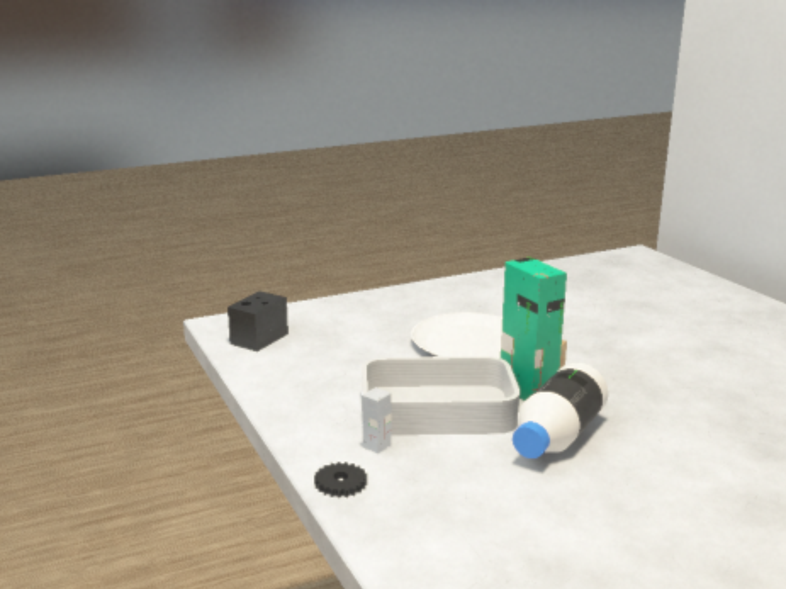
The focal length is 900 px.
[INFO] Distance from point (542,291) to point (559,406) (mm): 121
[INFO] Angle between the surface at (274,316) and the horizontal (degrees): 89
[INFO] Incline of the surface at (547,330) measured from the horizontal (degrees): 90
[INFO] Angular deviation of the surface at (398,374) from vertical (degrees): 0
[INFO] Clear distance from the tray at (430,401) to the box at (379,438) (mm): 10
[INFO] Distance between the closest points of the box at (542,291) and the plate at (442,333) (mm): 31
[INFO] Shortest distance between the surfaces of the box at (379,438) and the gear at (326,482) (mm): 35
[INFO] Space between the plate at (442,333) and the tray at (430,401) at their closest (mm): 38
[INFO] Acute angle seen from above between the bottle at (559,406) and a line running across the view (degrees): 58
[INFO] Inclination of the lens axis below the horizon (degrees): 21
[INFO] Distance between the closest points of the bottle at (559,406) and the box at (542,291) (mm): 10
